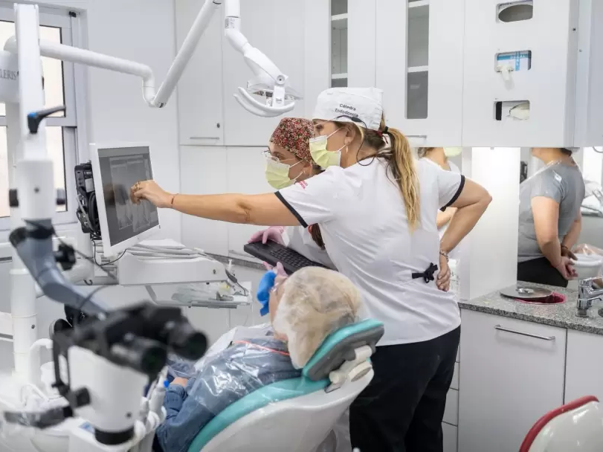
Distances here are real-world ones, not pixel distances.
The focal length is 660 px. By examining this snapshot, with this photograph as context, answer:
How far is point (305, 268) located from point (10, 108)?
87 centimetres

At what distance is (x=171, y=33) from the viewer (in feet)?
12.1

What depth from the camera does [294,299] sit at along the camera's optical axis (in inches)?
64.4

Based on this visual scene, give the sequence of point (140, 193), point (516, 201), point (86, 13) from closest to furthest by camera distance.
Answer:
1. point (140, 193)
2. point (516, 201)
3. point (86, 13)

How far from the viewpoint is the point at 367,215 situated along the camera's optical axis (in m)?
1.90

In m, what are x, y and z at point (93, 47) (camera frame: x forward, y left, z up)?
(3.38, 1.07, 0.92)

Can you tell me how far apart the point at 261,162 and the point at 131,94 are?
84 centimetres

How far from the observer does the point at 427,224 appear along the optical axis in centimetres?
198

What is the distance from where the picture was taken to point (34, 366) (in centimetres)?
180

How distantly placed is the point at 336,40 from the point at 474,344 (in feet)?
4.71

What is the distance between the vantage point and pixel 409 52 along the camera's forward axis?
2.67 metres

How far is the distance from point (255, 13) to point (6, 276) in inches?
68.9

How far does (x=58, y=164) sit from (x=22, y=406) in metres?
2.05

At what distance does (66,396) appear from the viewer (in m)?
1.06

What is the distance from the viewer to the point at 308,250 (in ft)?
7.38

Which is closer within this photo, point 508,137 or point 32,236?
point 32,236

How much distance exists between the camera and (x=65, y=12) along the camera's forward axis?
334 centimetres

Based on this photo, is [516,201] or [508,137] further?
[516,201]

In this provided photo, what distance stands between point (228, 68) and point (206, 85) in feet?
0.64

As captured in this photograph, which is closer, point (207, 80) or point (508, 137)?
point (508, 137)

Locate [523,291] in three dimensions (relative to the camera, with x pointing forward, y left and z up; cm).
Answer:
(284, -95, -28)

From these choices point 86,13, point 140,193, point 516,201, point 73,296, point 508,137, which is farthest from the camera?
point 86,13

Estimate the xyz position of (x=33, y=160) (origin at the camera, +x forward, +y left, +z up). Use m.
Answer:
(1.15, 0.47, 0.11)
